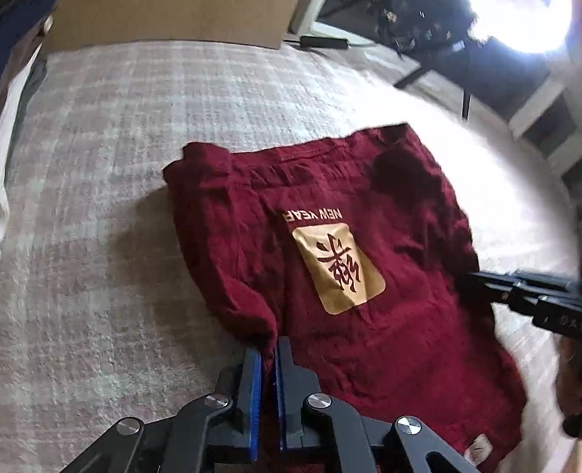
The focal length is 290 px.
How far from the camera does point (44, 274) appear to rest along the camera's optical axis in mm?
102

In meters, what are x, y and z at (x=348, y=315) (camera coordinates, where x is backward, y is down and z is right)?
(-0.133, 0.037, 0.028)

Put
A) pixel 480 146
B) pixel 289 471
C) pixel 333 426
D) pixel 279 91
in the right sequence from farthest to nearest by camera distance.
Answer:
1. pixel 480 146
2. pixel 279 91
3. pixel 289 471
4. pixel 333 426

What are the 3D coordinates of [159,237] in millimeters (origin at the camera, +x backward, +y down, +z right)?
(-136, -1, -67)

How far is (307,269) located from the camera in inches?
5.42

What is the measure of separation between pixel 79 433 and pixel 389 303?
165 mm

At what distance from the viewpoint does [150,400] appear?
9.5 cm

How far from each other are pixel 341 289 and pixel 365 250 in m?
0.03

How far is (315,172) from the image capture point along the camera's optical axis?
0.588ft

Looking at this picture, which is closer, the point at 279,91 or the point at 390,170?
the point at 390,170

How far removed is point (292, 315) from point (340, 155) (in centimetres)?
12.5

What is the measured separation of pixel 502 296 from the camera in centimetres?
16.3

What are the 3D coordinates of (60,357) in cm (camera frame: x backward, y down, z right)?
(-8.7, 5.1, -10.1)

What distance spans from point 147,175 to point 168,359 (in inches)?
4.19

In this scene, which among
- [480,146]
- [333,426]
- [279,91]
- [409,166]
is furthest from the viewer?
[480,146]

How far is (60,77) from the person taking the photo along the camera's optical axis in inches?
7.01

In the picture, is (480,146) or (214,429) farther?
(480,146)

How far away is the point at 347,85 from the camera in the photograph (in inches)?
12.59

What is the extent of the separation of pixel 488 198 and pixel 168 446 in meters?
0.42

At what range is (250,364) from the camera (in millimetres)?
87

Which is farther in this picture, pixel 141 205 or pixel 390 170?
pixel 390 170

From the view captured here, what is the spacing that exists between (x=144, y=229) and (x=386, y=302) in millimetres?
134

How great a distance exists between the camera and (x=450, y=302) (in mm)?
167
